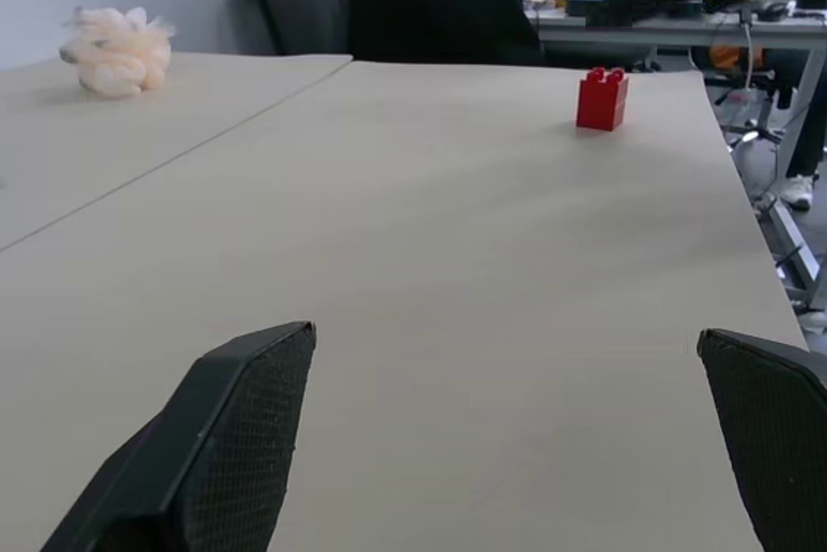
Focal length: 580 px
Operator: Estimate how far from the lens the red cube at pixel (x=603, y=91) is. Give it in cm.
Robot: 48.3 cm or so.
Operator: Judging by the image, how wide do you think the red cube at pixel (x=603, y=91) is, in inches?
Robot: Best guess: 1.4 in.
